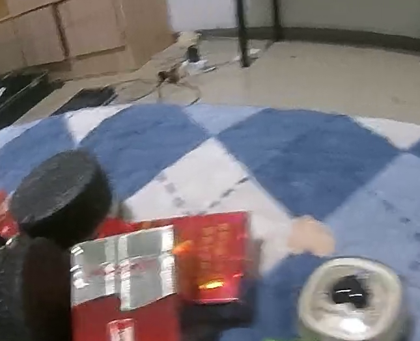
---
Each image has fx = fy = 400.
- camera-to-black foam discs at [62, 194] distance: 9.4 inches
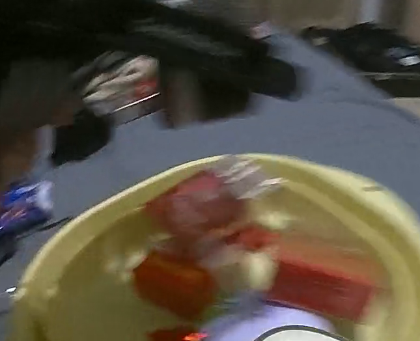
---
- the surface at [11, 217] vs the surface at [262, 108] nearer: the surface at [11, 217]
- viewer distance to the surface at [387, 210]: 10.1 inches
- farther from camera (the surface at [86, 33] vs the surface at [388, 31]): the surface at [388, 31]
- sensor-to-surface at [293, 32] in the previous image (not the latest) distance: 73.0 inches
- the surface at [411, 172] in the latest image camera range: 13.5 inches
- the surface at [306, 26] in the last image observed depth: 76.7 inches
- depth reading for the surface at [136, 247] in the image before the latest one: 7.0 inches
